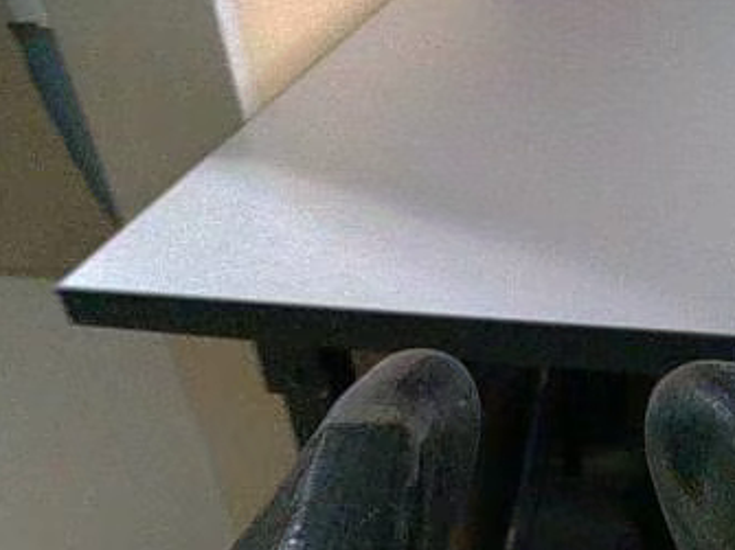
**Question:** In this image, which is closer: the spot at <387, 5> or the spot at <641, 266>? Reply in plain English.
**Answer:** The spot at <641, 266> is nearer the lens.

**Question:** Distance of the spot at <360, 443> from the lens? Reply in plain English.
**Answer:** About 0.07 m from the camera.

**Question:** I want to know how far the spot at <321, 224> is from the spot at <58, 213>. Reply in plain English.
**Answer:** 0.22 m

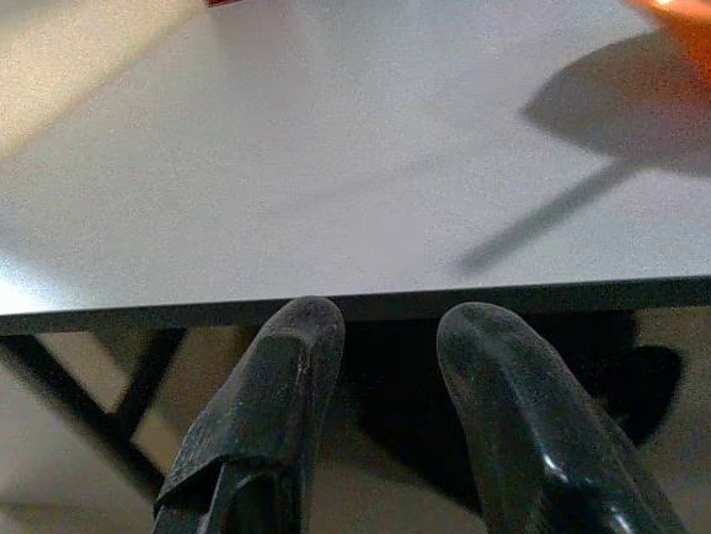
**Question:** In this image, which is closer: the spot at <493, 278> or the spot at <534, 65>? Reply in plain English.
**Answer:** The spot at <493, 278> is nearer the lens.

**Question:** Distance of the spot at <7, 163> from the lens? Reply in plain English.
**Answer:** About 0.42 m from the camera.

**Question:** I want to know how far the spot at <252, 252> is from the spot at <7, 163>. Reply in plain English.
**Answer:** 0.31 m

